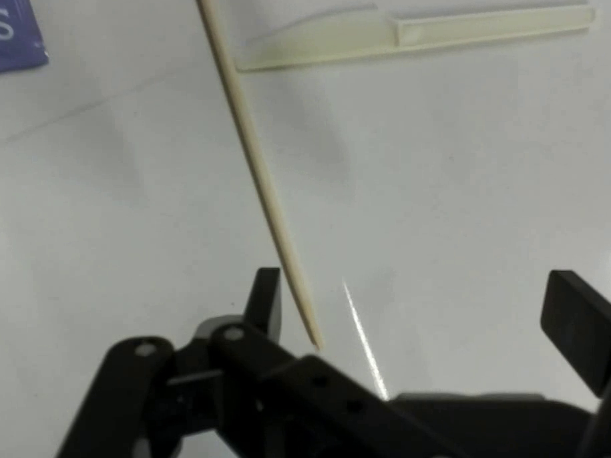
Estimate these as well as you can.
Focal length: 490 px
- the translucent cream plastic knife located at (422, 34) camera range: 19.7 cm
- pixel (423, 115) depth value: 20.5 cm
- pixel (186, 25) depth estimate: 19.3 cm
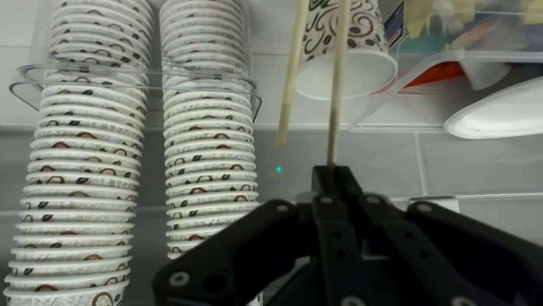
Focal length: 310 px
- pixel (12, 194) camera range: 36.5 cm
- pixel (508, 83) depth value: 37.3 cm
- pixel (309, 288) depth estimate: 8.4 cm
